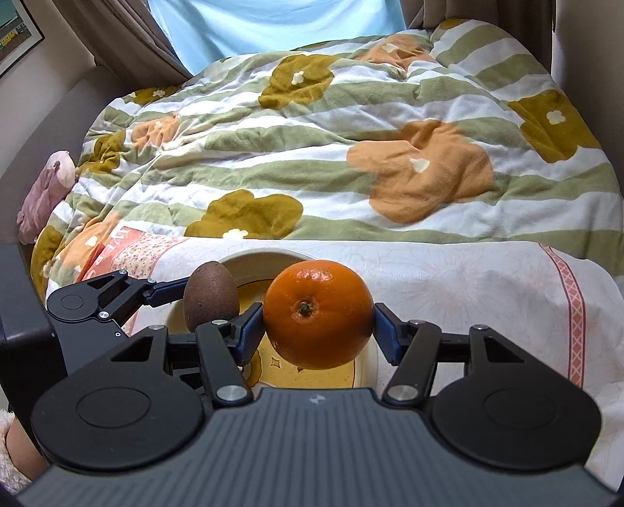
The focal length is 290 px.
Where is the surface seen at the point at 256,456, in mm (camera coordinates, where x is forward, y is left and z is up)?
(39, 10, -37)

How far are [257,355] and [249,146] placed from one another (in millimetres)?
596

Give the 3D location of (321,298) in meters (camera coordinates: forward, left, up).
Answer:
(0.119, -0.003, -0.024)

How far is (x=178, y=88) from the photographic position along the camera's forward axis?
122.3 cm

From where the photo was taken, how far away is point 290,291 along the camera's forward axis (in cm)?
12.3

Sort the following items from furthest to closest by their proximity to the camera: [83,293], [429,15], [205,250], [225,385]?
1. [429,15]
2. [205,250]
3. [83,293]
4. [225,385]

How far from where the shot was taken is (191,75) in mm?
1272

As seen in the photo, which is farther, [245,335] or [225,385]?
[245,335]

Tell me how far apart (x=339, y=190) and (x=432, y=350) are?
481mm

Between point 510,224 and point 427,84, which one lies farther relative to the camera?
point 427,84

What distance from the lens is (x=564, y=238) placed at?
0.331 m

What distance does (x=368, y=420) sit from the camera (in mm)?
49

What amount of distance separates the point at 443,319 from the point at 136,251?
40.7cm

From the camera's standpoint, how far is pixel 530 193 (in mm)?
412

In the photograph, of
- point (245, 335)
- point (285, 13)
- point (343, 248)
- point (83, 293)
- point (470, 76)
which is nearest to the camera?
point (245, 335)

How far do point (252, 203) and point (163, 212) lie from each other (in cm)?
31.2

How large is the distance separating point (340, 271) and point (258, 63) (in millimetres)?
1010

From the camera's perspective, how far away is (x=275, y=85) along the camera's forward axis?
0.799 m

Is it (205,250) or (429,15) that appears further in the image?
(429,15)

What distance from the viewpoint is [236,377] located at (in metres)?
0.065

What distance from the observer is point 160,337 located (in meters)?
0.080

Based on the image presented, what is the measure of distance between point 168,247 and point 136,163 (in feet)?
2.489

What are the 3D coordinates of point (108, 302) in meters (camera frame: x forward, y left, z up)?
(0.174, 0.156, -0.047)
